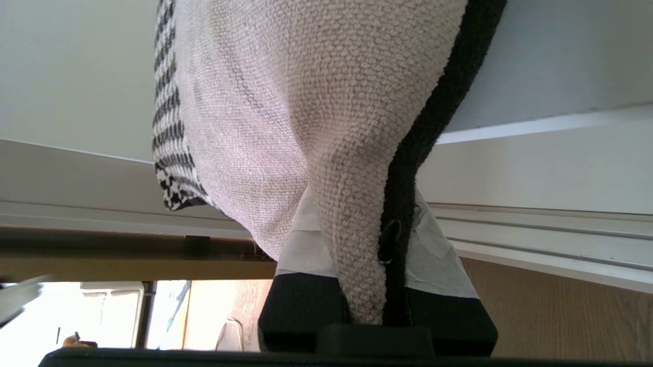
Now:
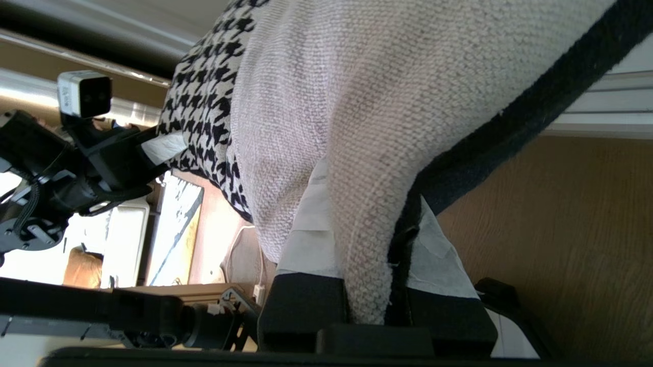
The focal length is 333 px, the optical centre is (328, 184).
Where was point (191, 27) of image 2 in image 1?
[74, 208]
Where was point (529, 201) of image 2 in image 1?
hidden
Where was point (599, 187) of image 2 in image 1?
[554, 333]
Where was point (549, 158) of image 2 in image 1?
[498, 289]
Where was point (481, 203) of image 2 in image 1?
hidden
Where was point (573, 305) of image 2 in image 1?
out of view
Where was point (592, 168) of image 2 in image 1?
[542, 308]
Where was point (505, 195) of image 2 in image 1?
hidden
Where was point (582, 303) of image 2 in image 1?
out of view
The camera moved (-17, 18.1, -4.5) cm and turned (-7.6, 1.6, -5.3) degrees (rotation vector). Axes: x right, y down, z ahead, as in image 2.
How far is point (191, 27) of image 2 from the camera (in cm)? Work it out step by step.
Same point in image 1: (74, 208)
Lens distortion: small
Without the rotation = (74, 208) rotated by (7.6, -1.6, 5.3) degrees = (59, 139)
Parallax in x = 59 - 191 = -132 px
Pixels from centre = 59 - 328 = -269 px
Depth = (focal length * move right - pixels from centre * move ahead) / parallax = (333 * (-17) - (-269) * (-4.5)) / (-132) = (-5661 - 1210.5) / (-132) = -6871.5 / (-132) = 52.1 cm
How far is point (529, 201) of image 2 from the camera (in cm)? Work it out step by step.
Same point in image 1: hidden, so can't triangulate
Depth ~ 66.7 cm
